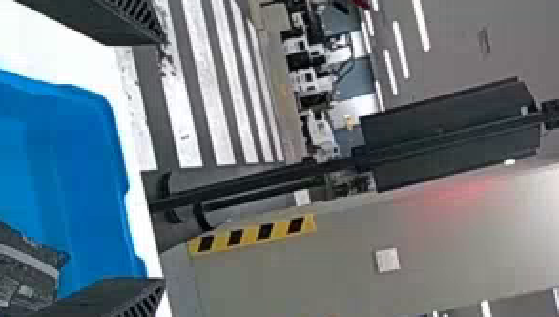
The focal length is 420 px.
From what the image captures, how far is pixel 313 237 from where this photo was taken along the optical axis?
2.464 metres

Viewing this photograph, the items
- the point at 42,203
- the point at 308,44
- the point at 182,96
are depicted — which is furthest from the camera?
the point at 308,44

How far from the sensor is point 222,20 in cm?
476.1

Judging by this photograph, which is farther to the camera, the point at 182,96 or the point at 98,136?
the point at 182,96

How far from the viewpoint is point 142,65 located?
2.568 metres

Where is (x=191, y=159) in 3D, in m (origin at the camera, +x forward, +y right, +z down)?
(2.994, -0.611, 0.007)

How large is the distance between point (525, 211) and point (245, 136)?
3.027 m

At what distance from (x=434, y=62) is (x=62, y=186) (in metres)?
6.980

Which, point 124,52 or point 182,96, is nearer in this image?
point 124,52

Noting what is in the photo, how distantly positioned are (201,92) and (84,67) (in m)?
2.941

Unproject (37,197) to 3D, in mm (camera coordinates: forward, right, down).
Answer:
(483, -268, 44)

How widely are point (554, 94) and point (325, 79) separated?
241.73 inches

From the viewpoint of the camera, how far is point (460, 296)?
2.314 m

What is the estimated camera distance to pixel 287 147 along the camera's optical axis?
7.480 meters

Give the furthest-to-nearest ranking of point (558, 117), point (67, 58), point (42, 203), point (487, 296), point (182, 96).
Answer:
point (182, 96)
point (487, 296)
point (558, 117)
point (67, 58)
point (42, 203)

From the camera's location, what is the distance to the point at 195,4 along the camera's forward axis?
153.52 inches

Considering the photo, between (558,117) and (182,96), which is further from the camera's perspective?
(182,96)

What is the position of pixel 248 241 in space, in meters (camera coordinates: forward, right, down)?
(2.529, -0.178, 0.502)

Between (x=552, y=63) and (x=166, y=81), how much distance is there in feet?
9.292

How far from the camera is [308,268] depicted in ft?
8.091

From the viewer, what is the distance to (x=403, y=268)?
7.784 ft

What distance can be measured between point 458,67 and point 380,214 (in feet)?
12.398

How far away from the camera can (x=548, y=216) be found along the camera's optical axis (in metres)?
2.224
